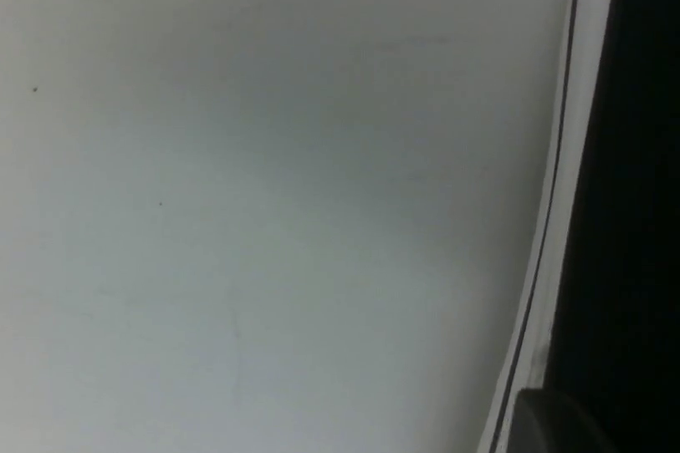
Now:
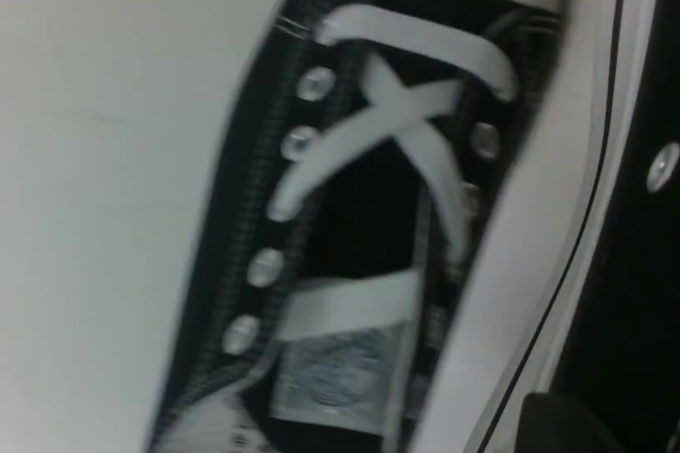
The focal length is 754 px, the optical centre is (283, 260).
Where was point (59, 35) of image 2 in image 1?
out of view
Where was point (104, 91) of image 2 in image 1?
out of view
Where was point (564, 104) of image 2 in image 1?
out of view
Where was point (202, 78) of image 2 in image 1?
out of view
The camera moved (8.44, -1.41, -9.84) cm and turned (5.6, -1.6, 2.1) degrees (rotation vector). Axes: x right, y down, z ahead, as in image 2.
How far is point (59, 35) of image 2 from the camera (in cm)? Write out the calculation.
In image 1: out of view, so can't triangulate
Depth ≈ 27.5 cm
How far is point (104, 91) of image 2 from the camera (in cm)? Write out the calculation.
In image 1: out of view, so can't triangulate
Depth ≈ 27.3 cm
